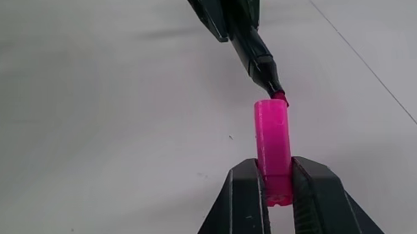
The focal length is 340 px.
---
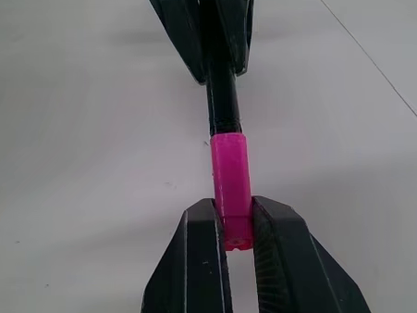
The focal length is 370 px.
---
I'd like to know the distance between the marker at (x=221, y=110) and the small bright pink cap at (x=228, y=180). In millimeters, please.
Taking depth into account, the marker at (x=221, y=110) and the small bright pink cap at (x=228, y=180) are 21mm apart.
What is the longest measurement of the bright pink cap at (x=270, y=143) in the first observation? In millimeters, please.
From one end to the other, the bright pink cap at (x=270, y=143) in the first observation is roughly 32mm.
